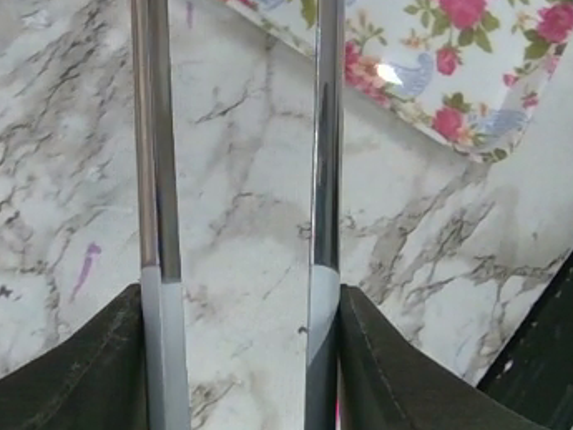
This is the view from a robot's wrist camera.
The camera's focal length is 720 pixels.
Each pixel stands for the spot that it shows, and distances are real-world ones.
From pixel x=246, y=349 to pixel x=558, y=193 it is 188 millimeters.
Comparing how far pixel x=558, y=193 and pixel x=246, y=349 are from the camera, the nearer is pixel x=246, y=349.
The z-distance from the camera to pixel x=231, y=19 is 327 millimeters.
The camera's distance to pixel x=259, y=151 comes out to 332 millimeters.
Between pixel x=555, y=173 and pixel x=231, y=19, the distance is 191 millimeters.
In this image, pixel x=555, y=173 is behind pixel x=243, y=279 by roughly 54 millimeters.
